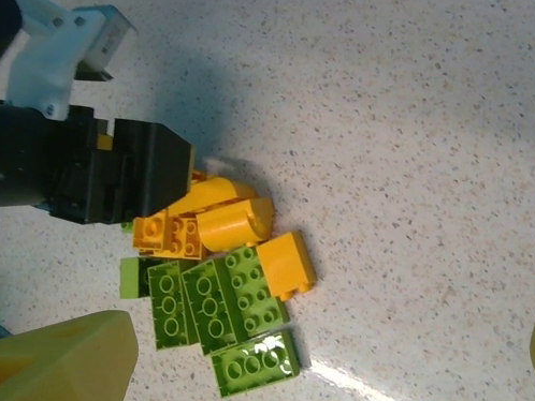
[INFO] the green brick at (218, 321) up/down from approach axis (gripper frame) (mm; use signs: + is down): 158
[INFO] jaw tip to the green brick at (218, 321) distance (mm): 236
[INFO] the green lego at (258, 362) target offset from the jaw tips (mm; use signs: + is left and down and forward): (50, 176, 137)
